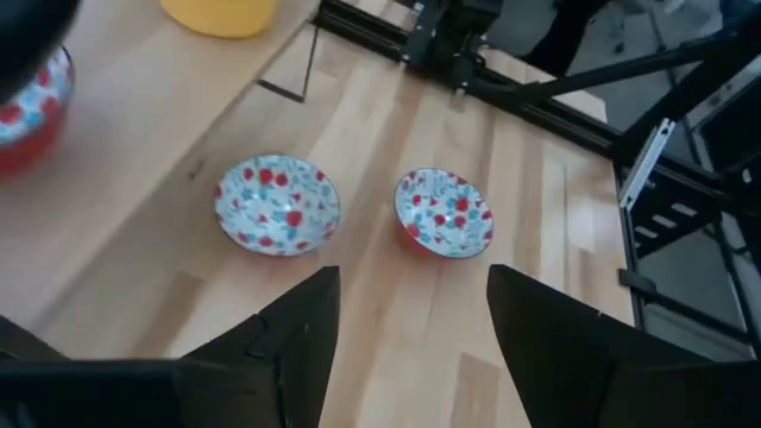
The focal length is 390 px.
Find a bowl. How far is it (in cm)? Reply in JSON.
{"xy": [276, 195], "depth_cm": 42.4}
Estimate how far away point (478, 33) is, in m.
0.603
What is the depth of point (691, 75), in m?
0.555
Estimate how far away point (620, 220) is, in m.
0.608
